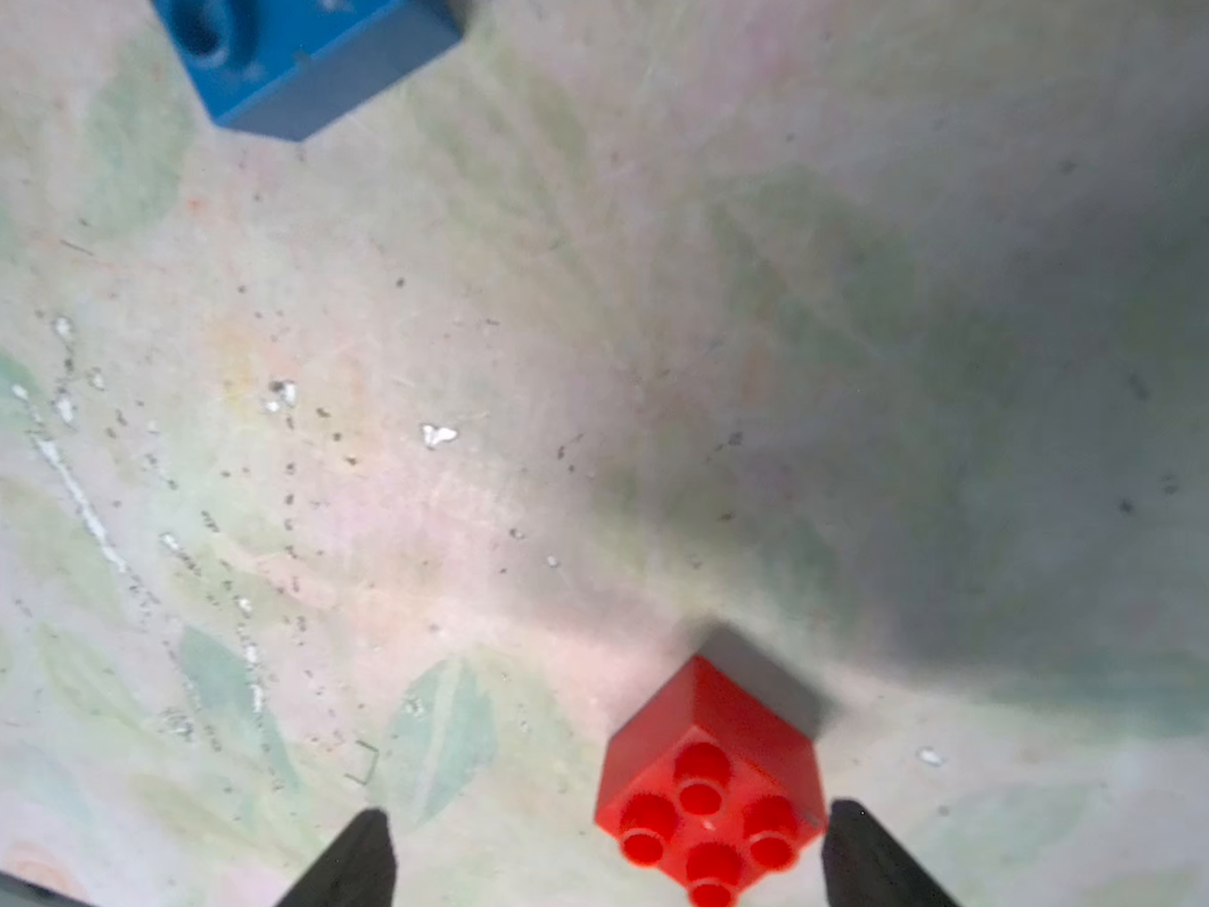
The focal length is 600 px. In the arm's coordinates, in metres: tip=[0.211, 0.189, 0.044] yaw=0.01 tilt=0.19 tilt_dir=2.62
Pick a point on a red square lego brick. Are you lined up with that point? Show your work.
Red square lego brick: at (713, 788)
Spot straight below the gripper: (620, 678)
Gap right in the picture ≈ 0.019 m
Gap up in the picture ≈ -0.005 m
Picture right, in the arm's axes = (cos(yaw), sin(yaw)) = (cos(0.01), sin(0.01)) = (1.000, 0.010)
Picture up, in the arm's axes = (-sin(yaw), cos(yaw)) = (-0.010, 1.000)
Move = gap right × picture right + gap up × picture up = 0.019 × (1.000, 0.010) + (-0.005) × (-0.010, 1.000) = (0.019, -0.005) m
Target = tip + move = (0.211, 0.189) + (0.019, -0.005) = (0.230, 0.184) m
Length of the move = √(0.019² + (-0.005)²) = 0.01965 m
Lined up (within 0.02 m)? 0.01965 < 0.02, so yes
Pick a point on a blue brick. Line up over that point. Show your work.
Blue brick: at (303, 19)
Spot straight below the gripper: (620, 678)
Gap right in the picture ≈ -0.040 m
Gap up in the picture ≈ 0.104 m
Picture right, in the arm's axes = (cos(yaw), sin(yaw)) = (cos(0.01), sin(0.01)) = (1.000, 0.010)
Picture up, in the arm's axes = (-sin(yaw), cos(yaw)) = (-0.010, 1.000)
Move = gap right × picture right + gap up × picture up = -0.040 × (1.000, 0.010) + 0.104 × (-0.010, 1.000) = (-0.041, 0.104) m
Target = tip + move = (0.211, 0.189) + (-0.041, 0.104) = (0.170, 0.293) m
Length of the move = √((-0.041)² + 0.104²) = 0.112 m
Already lined up (within 0.02 m)? 0.112 ≥ 0.02, so no
